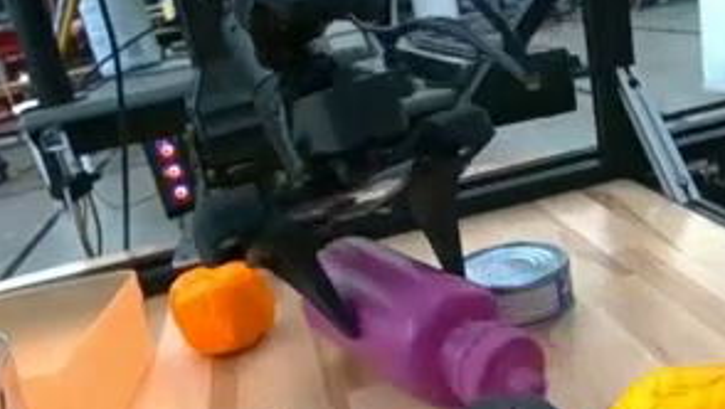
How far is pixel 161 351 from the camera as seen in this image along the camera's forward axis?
2.032 ft

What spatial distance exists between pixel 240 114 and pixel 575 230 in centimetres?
29.9

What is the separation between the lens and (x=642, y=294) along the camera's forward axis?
0.525 metres

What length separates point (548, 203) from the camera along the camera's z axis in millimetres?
755

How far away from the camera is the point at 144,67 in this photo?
1.185 m

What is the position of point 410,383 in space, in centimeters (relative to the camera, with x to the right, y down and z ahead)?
(2.7, 9.7, 42.6)

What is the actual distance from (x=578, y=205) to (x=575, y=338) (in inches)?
10.31

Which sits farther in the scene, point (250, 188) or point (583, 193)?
point (583, 193)

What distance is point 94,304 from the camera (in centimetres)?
57.9

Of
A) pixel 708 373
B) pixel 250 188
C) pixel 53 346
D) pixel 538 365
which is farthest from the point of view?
pixel 53 346

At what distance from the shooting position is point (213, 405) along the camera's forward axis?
517 mm

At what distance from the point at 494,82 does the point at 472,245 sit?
0.168 metres

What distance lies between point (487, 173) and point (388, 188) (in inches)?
11.95

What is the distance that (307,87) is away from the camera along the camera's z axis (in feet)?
1.543

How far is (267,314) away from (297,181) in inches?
6.39

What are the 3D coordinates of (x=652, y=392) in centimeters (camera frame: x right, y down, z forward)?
(12.6, 8.2, 33.1)

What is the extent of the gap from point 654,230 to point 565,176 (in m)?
0.159

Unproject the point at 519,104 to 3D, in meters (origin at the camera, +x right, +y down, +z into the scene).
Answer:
(0.190, -0.118, 0.960)

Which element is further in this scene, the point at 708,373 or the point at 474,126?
the point at 474,126

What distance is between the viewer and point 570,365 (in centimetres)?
46.0

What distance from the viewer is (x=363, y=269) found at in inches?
18.82

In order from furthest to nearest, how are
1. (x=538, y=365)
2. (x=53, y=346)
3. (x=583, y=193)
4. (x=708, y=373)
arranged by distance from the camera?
(x=583, y=193) > (x=53, y=346) > (x=538, y=365) > (x=708, y=373)

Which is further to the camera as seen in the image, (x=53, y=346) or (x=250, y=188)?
(x=53, y=346)
